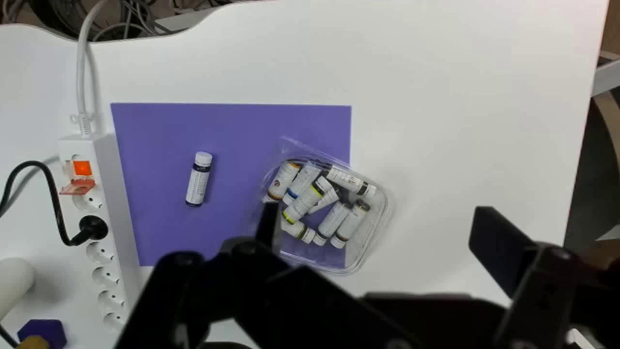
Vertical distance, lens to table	0.49 m.
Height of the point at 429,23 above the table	0.00 m.
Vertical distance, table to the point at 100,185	0.04 m.
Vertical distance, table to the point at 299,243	0.02 m.
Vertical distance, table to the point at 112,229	0.04 m.
